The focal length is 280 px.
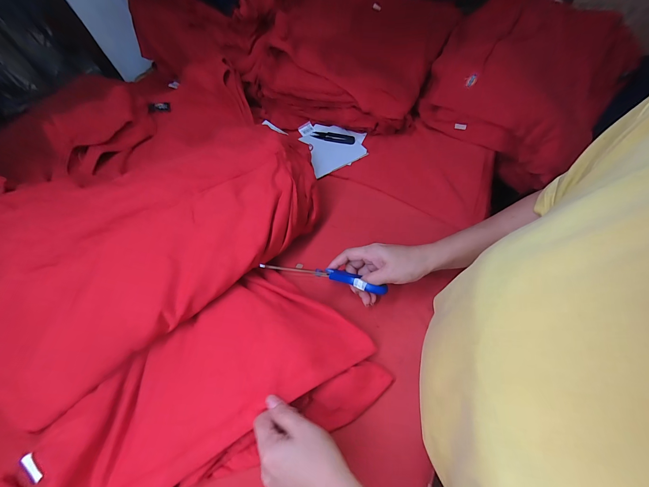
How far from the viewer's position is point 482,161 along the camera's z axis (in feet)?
1.780

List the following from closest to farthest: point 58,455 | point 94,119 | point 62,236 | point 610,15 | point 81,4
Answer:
point 58,455 < point 62,236 < point 94,119 < point 610,15 < point 81,4

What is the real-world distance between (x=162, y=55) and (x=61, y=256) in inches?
25.15

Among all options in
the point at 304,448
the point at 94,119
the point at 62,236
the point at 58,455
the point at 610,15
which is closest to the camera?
the point at 304,448

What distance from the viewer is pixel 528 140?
1.797ft

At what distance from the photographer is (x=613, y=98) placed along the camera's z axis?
24.53 inches

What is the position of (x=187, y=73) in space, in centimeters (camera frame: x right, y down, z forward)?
(-30.2, -37.3, 60.8)

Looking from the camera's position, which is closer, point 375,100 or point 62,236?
point 62,236

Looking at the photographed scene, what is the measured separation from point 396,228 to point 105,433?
0.489 metres

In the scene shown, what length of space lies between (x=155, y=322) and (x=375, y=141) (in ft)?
1.671

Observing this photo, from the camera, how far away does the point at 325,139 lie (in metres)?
0.614

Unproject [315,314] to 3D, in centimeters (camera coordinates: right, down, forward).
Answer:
(-1.3, 10.2, 39.2)

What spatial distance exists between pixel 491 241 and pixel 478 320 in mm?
163

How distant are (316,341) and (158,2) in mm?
822

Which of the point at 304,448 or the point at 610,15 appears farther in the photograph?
the point at 610,15

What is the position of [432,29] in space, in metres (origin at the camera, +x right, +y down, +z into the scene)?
(0.328, -0.646, 0.836)

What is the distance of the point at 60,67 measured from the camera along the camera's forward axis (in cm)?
99.1

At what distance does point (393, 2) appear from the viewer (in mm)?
774

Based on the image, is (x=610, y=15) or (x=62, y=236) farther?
(x=610, y=15)

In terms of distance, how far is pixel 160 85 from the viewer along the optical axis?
2.566 ft

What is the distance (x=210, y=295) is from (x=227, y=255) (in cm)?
6.0

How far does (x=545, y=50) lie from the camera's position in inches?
24.78

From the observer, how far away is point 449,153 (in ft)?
1.840
